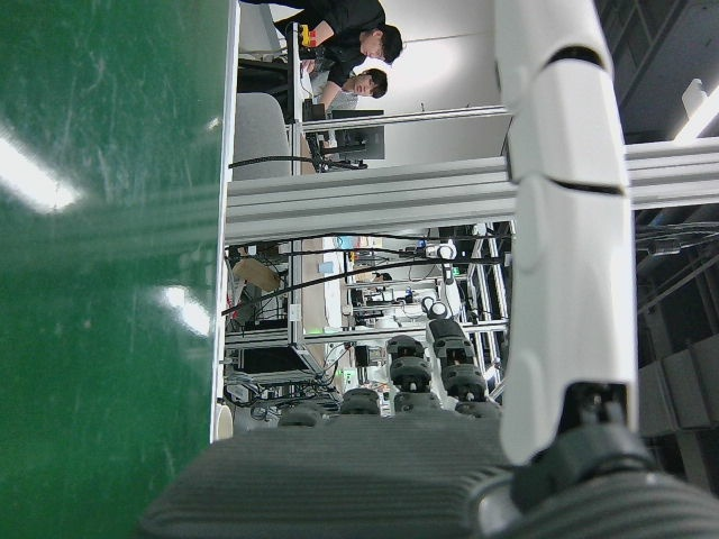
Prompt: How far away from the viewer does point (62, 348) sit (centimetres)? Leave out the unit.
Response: 17.8

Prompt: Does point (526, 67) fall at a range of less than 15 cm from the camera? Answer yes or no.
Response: Yes.

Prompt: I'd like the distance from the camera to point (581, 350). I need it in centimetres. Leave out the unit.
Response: 6.9

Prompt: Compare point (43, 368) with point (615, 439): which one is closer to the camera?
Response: point (615, 439)

